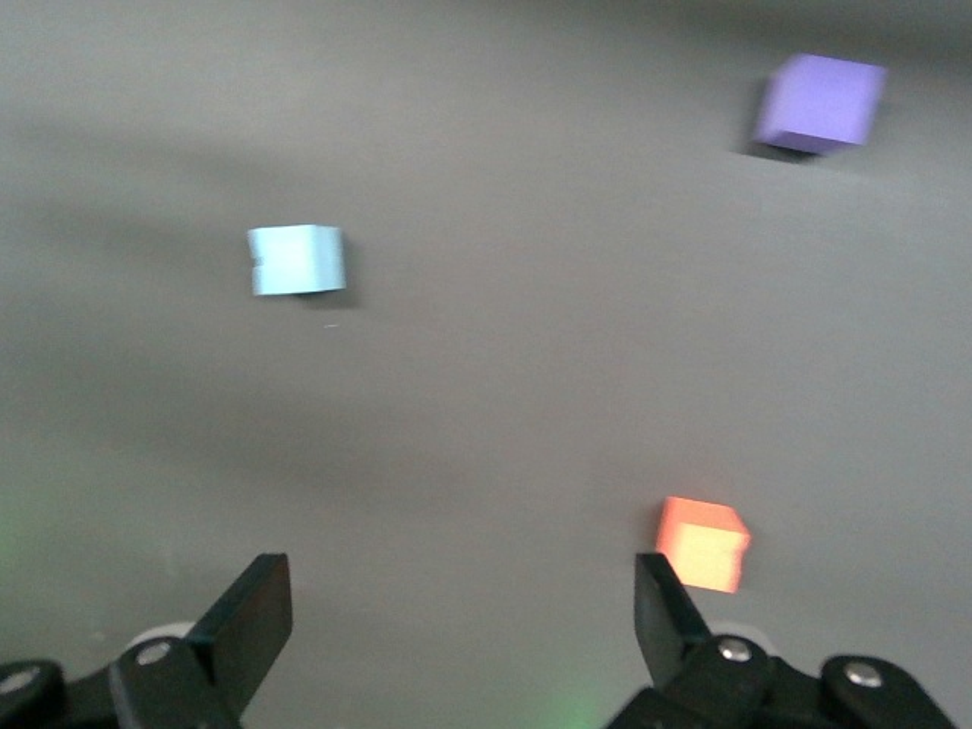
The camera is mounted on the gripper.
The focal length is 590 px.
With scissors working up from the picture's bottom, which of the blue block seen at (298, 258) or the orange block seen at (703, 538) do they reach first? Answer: The orange block
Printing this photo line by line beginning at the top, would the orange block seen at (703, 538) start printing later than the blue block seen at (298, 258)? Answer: Yes
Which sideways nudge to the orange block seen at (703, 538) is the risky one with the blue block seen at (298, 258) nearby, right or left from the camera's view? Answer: Left
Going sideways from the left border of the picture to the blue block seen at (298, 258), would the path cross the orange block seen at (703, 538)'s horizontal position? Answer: No
